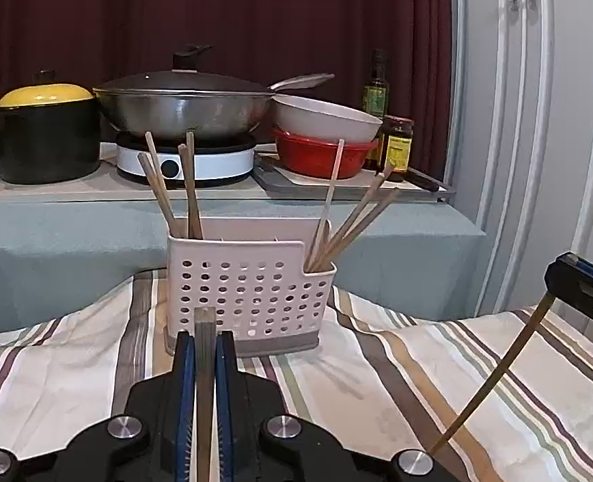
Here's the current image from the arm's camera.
| the surface at (19, 329) depth | 22in |
| farther of the surface at (326, 236) and the surface at (22, 31) | the surface at (22, 31) |
| measured depth of the surface at (173, 7) | 36in |
